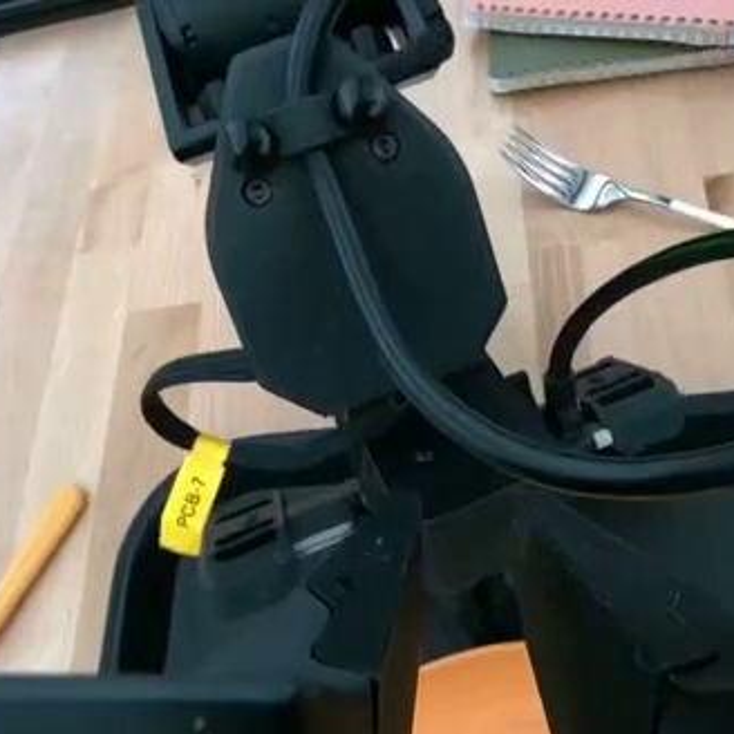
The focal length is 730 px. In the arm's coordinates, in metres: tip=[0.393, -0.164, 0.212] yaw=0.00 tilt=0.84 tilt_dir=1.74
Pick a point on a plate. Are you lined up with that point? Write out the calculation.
Plate: pixel (471, 721)
Spot straight below the gripper: (526, 694)
Error right in the picture ≈ -0.022 m
Error up in the picture ≈ -0.011 m
Picture right, in the arm's axes = (cos(yaw), sin(yaw)) = (cos(0.00), sin(0.00)) = (1.000, 0.000)
Picture up, in the arm's axes = (-sin(yaw), cos(yaw)) = (0.000, 1.000)
Move = error right × picture right + error up × picture up = -0.022 × (1.000, 0.000) + (-0.011) × (0.000, 1.000) = (-0.022, -0.011) m
Goal = tip + move = (0.393, -0.164) + (-0.022, -0.011) = (0.371, -0.175) m
Distance to move = √((-0.022)² + (-0.011)²) = 0.025 m
Lined up (within 0.02 m)? 0.025 ≥ 0.02, so no
